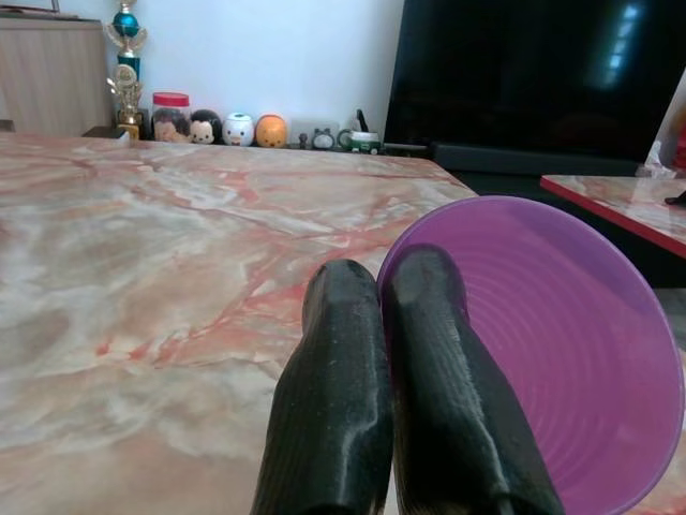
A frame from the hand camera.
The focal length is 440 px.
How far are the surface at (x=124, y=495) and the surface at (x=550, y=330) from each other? 20.7 cm
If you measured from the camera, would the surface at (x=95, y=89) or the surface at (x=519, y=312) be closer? The surface at (x=519, y=312)
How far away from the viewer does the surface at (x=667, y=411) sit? 9.9 cm
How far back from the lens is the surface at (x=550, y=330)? 12.6 cm
